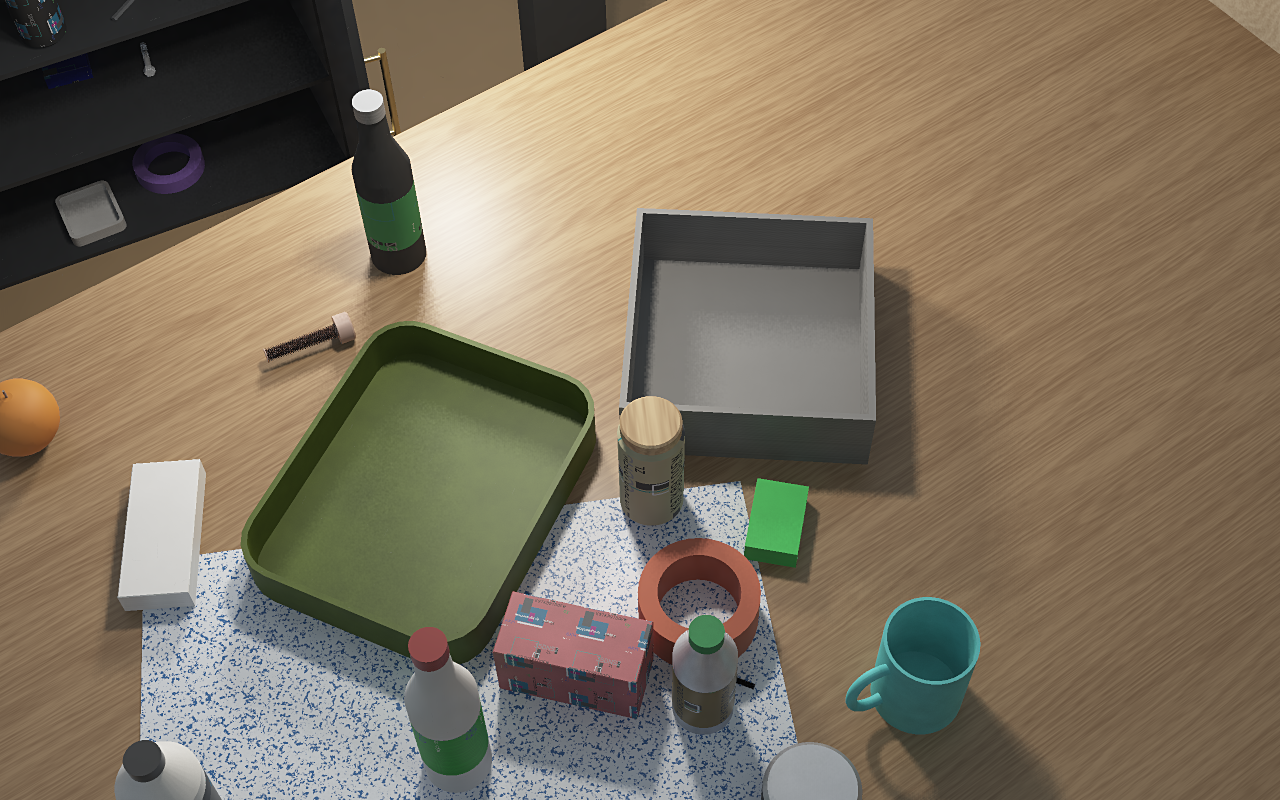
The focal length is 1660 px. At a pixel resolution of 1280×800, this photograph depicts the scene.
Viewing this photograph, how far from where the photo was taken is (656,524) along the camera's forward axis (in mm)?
1585

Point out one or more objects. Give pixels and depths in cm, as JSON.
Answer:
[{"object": "jar", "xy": [651, 460], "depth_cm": 149.2}, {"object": "bolt", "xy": [320, 336], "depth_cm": 170.2}]

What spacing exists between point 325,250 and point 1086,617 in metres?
0.876

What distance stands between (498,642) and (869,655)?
13.46 inches

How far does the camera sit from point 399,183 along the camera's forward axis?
1.664m

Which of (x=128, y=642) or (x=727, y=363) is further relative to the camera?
(x=727, y=363)

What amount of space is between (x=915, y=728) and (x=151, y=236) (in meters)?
1.727

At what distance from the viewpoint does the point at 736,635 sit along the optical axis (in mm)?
1474

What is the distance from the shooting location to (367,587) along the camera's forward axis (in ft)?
5.103

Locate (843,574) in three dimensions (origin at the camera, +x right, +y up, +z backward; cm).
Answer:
(19.2, -16.5, -156.3)

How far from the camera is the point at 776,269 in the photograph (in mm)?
1767

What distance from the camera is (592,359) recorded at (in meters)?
1.707

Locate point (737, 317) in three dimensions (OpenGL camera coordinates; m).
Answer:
(0.102, 0.086, -1.731)

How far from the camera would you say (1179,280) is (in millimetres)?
1757

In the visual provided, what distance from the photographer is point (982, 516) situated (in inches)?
62.86

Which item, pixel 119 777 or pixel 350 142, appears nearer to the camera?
pixel 119 777

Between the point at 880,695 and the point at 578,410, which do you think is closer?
the point at 880,695

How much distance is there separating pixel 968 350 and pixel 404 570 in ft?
2.023
